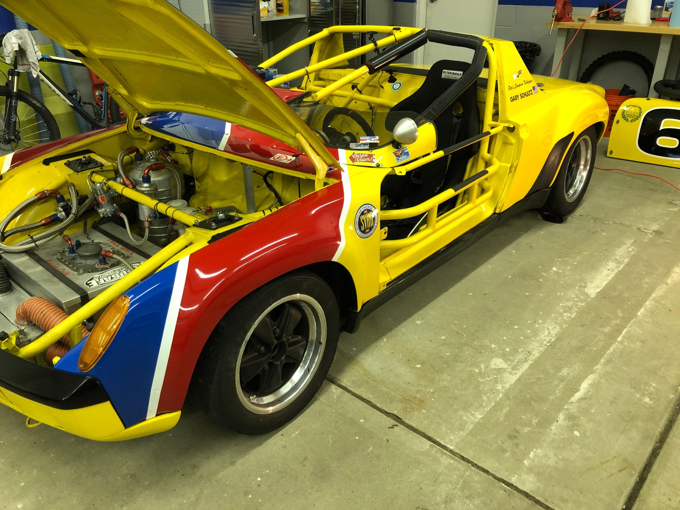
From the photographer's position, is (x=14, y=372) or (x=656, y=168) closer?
(x=14, y=372)

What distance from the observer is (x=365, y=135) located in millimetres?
2275

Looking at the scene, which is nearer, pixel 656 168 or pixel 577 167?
pixel 577 167

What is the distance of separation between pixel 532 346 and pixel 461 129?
1188 mm

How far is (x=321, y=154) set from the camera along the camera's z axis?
1.90 m

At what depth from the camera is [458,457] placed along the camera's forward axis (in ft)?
6.37

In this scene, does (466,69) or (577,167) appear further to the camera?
(577,167)

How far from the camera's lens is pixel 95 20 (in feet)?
5.69

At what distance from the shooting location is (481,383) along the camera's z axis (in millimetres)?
2297

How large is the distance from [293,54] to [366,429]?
18.9ft

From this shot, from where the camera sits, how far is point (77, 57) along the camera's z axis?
7.12 ft

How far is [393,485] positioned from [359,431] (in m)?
0.27

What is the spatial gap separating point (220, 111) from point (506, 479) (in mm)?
1732

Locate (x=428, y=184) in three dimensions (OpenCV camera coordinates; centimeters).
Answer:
(46, -37, 264)

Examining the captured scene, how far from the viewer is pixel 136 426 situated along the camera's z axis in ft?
5.20

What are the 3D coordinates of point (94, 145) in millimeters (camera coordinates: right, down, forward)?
(-1334, -594, 2764)

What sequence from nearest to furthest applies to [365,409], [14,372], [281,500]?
[14,372] < [281,500] < [365,409]

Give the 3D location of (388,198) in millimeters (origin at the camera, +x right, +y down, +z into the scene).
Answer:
(254, -295, 2664)

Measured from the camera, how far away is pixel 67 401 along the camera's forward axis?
1.46 m

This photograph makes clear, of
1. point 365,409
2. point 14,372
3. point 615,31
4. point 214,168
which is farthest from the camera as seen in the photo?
point 615,31

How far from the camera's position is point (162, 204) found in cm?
207

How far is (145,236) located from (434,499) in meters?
1.54

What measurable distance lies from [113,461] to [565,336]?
2.15 metres
